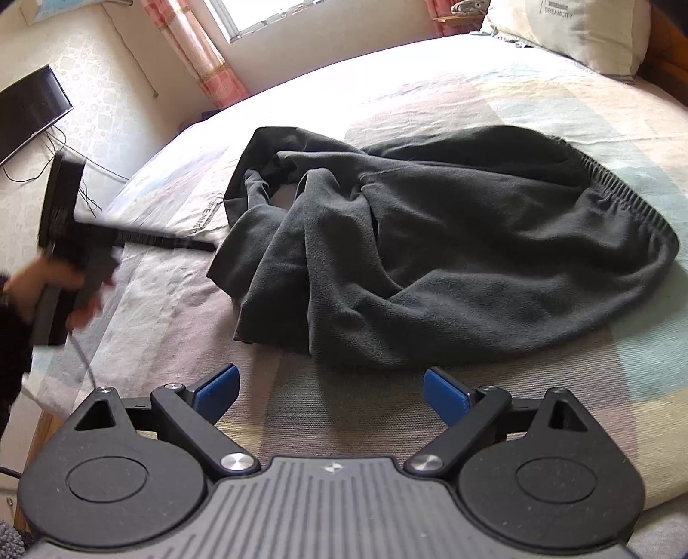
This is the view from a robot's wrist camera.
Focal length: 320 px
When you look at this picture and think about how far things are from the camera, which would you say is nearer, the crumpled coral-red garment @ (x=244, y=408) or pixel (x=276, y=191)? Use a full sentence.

I don't see any crumpled coral-red garment in this image.

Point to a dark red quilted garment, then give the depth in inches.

I can't spot any dark red quilted garment.

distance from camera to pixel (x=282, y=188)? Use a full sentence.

Pixel (x=282, y=188) appears at a camera distance of 16.6 inches.

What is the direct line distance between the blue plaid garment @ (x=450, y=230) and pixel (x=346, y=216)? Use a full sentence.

I don't see any blue plaid garment in this image.

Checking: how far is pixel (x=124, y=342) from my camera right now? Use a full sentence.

The camera is separated from pixel (x=124, y=342) by 14.0 inches.

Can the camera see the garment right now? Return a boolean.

true

